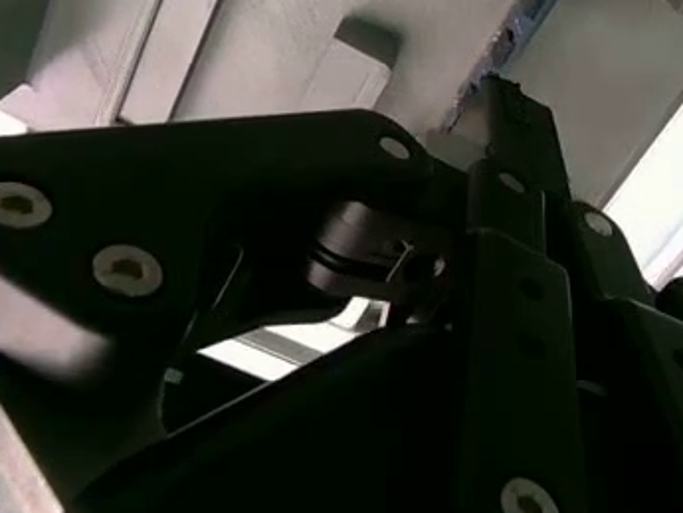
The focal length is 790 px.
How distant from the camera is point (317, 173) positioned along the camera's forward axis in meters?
0.105

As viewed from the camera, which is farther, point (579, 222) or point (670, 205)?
point (670, 205)

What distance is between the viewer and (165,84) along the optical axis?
21.5 centimetres

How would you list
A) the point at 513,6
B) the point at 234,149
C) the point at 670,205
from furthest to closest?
the point at 670,205 → the point at 513,6 → the point at 234,149

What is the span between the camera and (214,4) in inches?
7.87

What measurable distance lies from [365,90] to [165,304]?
0.453 ft

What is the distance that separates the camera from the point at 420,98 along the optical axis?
0.709ft

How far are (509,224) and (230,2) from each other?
12.8 centimetres

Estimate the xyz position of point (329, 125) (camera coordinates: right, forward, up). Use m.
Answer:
(-0.002, 0.118, 0.020)

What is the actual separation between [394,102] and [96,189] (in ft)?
0.464

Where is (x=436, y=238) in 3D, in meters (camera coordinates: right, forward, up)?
(0.014, 0.117, 0.003)

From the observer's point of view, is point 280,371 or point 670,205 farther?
point 280,371

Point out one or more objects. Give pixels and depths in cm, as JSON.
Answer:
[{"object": "holder", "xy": [177, 32], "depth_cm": 20.6}]

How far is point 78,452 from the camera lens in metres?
0.074

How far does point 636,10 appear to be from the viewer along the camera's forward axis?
0.193m

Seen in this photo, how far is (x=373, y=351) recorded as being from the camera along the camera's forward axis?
0.288 feet

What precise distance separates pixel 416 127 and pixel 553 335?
0.465ft

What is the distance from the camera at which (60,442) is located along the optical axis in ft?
0.245
